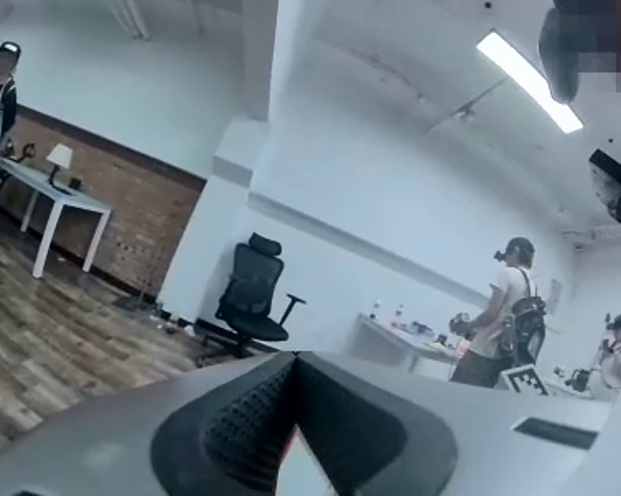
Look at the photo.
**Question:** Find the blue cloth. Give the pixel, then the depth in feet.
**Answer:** blue cloth not found

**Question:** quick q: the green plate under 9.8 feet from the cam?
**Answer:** can't see any green plate

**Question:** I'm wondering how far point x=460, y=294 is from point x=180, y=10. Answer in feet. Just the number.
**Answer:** 16.0

